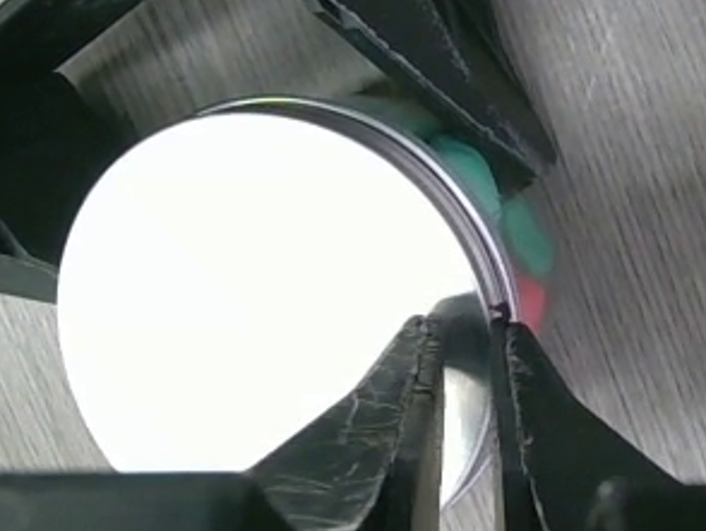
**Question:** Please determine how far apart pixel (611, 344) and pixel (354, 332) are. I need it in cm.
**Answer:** About 8.1 cm.

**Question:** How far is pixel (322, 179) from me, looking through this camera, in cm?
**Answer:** About 15.3 cm.

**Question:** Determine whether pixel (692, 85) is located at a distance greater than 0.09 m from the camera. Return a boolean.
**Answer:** True

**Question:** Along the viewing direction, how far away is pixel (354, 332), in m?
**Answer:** About 0.156 m.

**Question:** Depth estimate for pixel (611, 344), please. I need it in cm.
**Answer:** About 21.2 cm.

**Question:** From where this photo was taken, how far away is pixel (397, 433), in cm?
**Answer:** About 9.7 cm.

